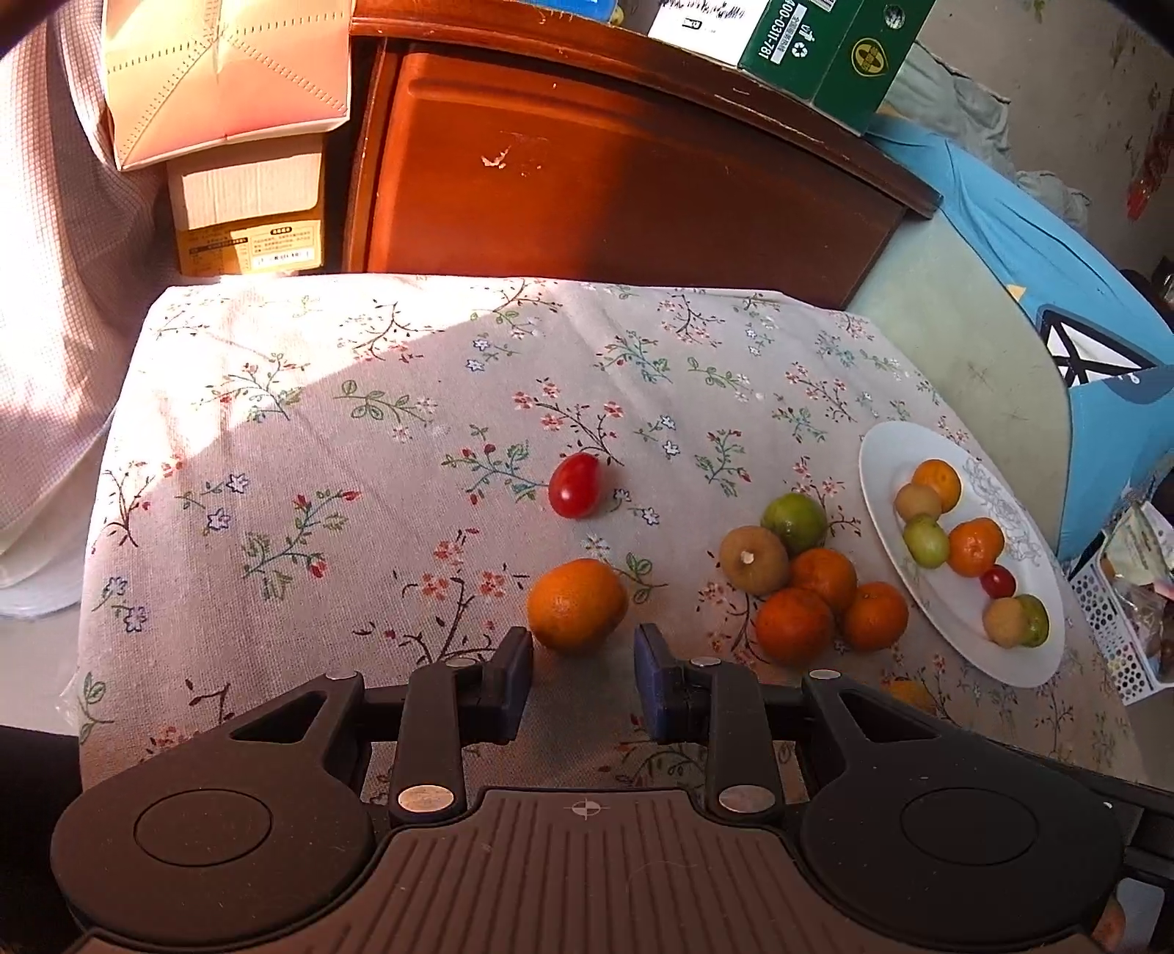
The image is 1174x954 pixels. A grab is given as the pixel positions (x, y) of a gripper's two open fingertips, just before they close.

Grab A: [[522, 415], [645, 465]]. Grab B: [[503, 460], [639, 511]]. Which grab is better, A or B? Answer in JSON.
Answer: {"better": "B", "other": "misses"}

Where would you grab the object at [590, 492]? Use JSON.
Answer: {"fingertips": [[523, 474], [617, 512]]}

